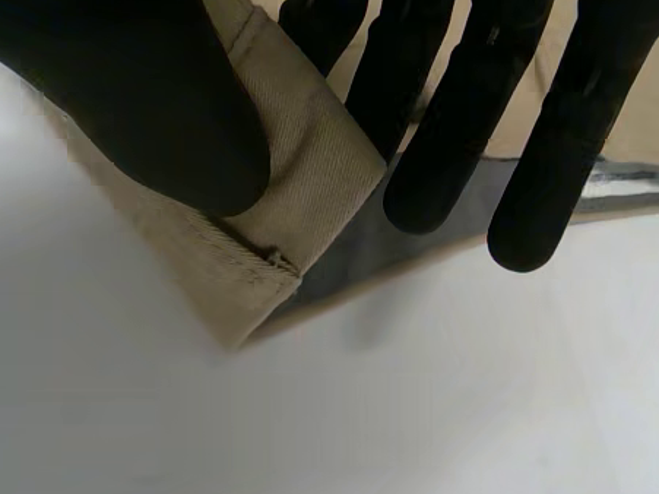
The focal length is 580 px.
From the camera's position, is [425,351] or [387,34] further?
[425,351]

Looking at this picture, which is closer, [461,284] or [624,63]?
[624,63]

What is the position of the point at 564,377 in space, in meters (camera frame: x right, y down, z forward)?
(0.091, 0.051, 0.221)

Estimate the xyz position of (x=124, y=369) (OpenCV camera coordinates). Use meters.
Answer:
(-0.055, 0.033, 0.155)

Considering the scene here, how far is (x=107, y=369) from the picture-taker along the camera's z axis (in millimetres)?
153

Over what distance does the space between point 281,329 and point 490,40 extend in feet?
0.328

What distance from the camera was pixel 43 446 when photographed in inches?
5.60

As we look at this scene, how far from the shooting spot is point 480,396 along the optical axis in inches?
7.91

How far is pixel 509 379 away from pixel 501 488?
0.038 metres

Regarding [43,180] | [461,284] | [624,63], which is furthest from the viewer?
[461,284]

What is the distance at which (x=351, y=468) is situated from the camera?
17.3 cm

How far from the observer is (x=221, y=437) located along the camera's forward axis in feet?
0.524

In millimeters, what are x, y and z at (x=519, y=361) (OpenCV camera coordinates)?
(71, 43, 213)

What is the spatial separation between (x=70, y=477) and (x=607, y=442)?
7.53 inches

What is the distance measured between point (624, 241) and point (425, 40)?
0.178 metres

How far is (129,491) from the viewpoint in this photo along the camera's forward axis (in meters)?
0.147

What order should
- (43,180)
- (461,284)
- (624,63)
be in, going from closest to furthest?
(624,63) < (43,180) < (461,284)

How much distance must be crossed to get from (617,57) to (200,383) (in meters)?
0.129

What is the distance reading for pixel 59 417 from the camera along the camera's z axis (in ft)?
0.477

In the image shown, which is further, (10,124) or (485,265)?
(485,265)

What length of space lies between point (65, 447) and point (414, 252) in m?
0.124

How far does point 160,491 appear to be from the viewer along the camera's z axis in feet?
0.490

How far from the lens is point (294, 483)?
165 millimetres
